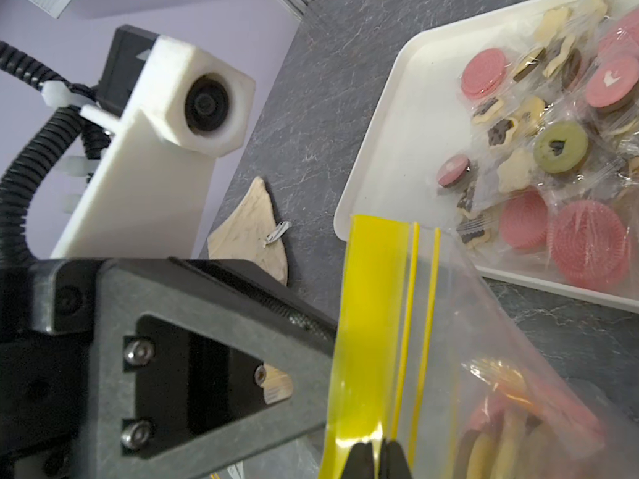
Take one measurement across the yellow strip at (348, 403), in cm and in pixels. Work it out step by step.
Physical size ≈ 1.4 cm
Endpoints: (328, 400), (387, 410)
Size in the image = √((387 - 328)² + (410 - 400)²) = 60 px
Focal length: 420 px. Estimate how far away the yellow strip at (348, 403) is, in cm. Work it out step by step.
Depth = focal length × physical size / size in the image = 420 × 1.4 / 60 = 9.8 cm
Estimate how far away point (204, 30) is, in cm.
70.6
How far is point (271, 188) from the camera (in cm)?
59.0
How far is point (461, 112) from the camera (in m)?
0.38
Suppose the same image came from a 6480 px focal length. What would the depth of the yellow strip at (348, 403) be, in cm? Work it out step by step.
Depth = focal length × physical size / size in the image = 6480 × 1.4 / 60 = 151.2 cm
